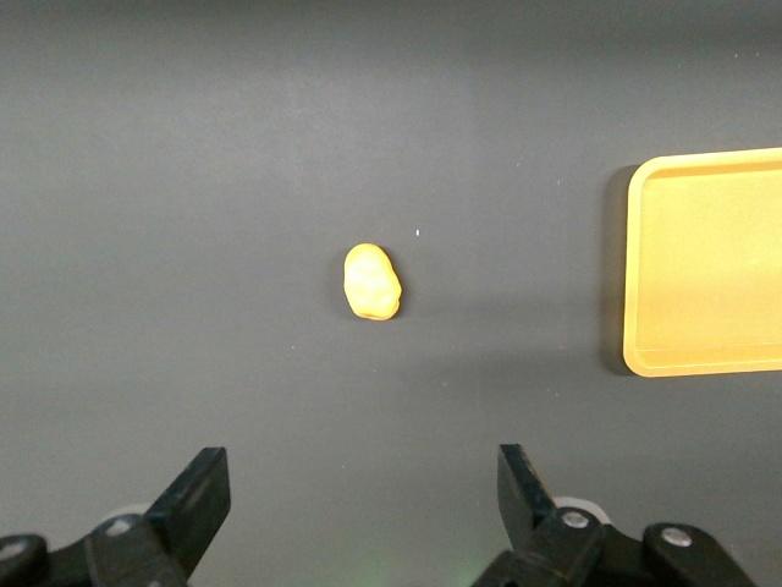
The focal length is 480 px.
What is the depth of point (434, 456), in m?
0.654
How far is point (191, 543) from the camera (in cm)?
12.4
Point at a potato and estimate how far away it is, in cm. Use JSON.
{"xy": [372, 283], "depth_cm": 56.0}
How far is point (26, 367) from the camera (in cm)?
64.4
